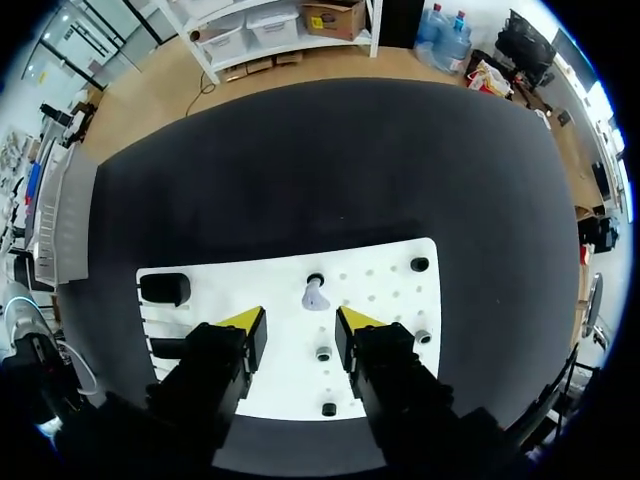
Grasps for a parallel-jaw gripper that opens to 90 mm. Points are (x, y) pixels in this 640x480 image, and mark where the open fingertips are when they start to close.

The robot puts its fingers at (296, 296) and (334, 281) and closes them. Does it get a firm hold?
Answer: Yes

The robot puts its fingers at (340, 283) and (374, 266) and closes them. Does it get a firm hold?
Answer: No

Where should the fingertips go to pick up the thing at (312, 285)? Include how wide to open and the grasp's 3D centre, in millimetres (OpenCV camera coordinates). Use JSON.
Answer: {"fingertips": [[292, 298], [339, 280]], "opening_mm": 37, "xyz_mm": [6, 40, 147]}

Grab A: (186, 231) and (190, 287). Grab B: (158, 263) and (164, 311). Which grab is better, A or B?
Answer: B

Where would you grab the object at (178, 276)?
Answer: [[169, 260], [173, 313]]

